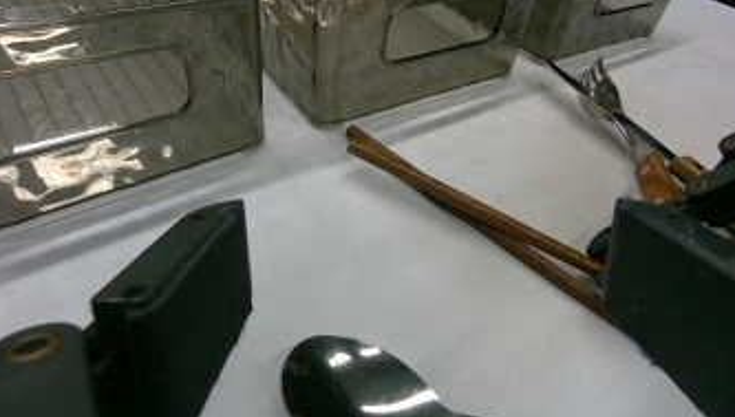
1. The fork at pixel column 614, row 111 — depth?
Roughly 27.1 cm.
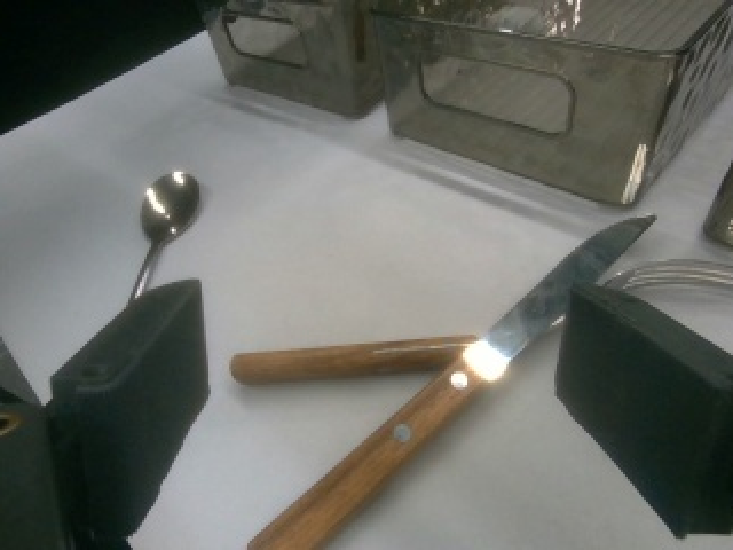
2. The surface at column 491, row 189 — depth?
Roughly 27.0 cm.
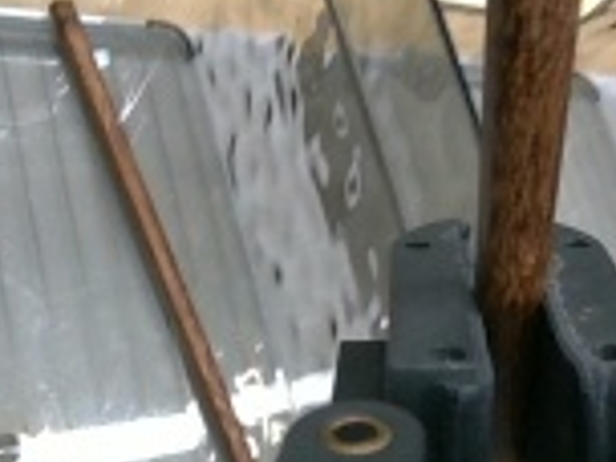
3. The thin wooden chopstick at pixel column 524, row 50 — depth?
Roughly 7.3 cm.
